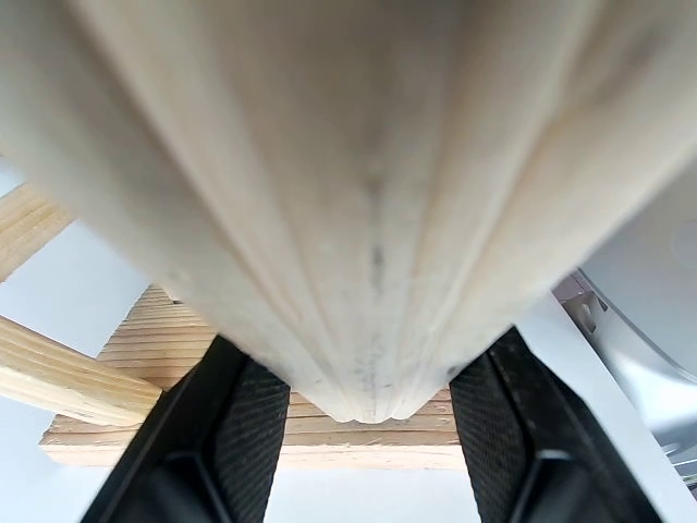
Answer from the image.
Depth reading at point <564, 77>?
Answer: Close to 0.032 meters.
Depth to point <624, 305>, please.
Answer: 0.179 meters from the camera.
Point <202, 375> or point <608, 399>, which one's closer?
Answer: Point <202, 375> is in front.
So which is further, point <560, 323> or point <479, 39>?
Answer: My answer is point <560, 323>.
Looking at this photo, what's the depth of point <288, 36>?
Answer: It's roughly 0.030 meters from the lens.
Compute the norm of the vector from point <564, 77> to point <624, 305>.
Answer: The distance is about 0.194 meters.
